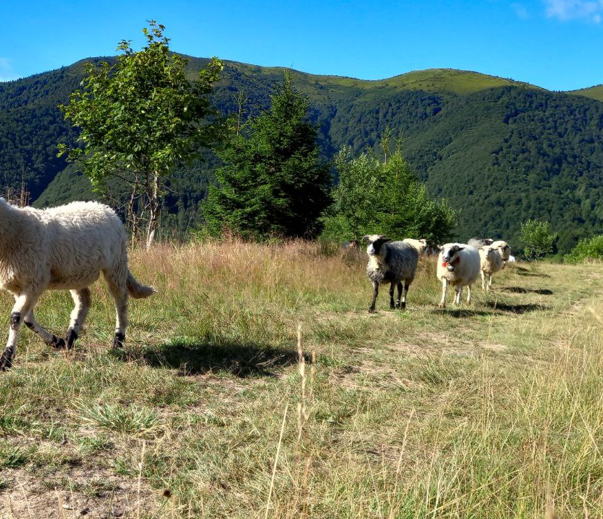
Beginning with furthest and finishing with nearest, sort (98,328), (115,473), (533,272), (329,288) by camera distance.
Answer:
(533,272), (329,288), (98,328), (115,473)

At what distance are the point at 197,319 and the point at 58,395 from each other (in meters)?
3.23

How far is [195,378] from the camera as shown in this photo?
5664mm

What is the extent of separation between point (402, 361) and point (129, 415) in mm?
3974

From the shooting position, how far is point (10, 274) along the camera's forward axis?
18.2ft

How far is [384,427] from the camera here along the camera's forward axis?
4.75 meters

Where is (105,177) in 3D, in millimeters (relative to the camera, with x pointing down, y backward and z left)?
(-3017, -17989, 7223)

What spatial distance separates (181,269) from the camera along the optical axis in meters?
10.9

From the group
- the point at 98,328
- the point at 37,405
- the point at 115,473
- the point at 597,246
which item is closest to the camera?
the point at 115,473

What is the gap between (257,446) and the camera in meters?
4.03

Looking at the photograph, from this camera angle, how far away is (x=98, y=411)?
4.33 m

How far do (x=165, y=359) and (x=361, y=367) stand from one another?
2550 mm

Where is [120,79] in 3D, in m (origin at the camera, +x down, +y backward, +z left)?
(-6.18, -16.68, 6.24)

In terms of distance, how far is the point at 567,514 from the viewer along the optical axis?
124 inches

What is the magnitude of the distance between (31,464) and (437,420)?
339cm

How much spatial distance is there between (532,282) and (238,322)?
17.3m

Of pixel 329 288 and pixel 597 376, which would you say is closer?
pixel 597 376

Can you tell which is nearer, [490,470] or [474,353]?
[490,470]

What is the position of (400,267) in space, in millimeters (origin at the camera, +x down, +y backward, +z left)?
(161, -12676, -2353)

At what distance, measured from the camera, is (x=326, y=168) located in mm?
21372

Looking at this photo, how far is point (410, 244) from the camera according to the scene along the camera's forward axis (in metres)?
14.1

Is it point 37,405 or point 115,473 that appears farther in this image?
point 37,405

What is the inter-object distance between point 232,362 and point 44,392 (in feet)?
7.51
